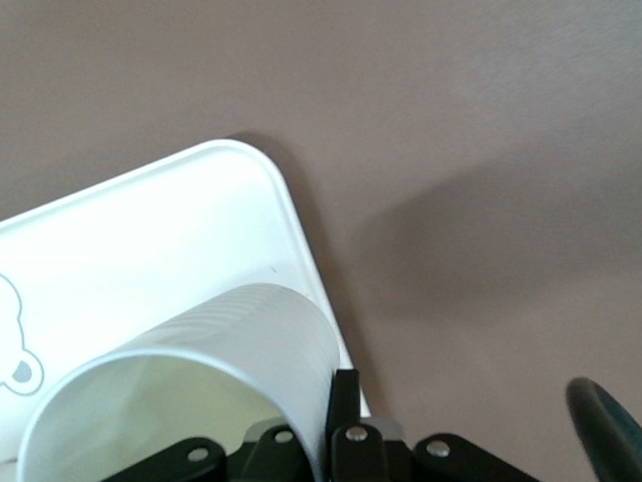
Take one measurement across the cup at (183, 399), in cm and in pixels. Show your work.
Real size ≈ 7.2 cm
Edge pixels: (45, 399), (328, 400)
Size in pixels = sqrt((328 - 45)^2 + (400 - 399)^2) = 283 px
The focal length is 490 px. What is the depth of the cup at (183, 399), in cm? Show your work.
Depth = focal length * real size / size in pixels = 490 * 7.2 / 283 = 12.5 cm
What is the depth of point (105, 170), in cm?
27.5
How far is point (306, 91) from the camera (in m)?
0.252
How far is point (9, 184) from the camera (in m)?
0.286
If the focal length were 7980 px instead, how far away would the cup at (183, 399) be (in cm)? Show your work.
Depth = focal length * real size / size in pixels = 7980 * 7.2 / 283 = 203.0 cm
